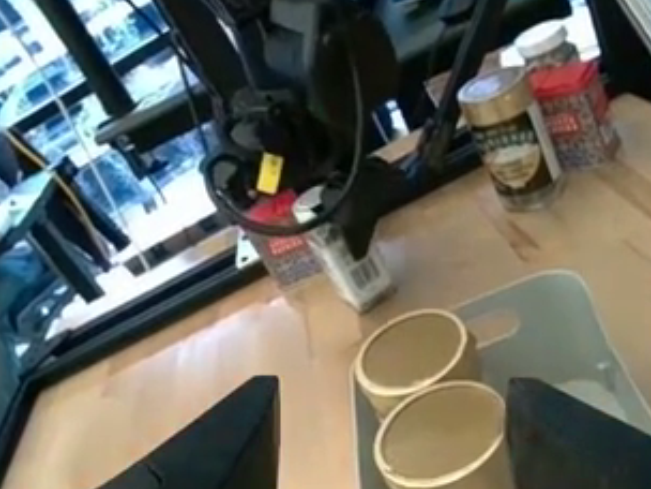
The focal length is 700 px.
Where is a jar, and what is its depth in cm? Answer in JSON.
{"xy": [500, 108], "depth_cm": 55.0}
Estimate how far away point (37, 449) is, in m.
0.682
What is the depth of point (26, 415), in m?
0.754
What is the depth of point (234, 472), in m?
0.077
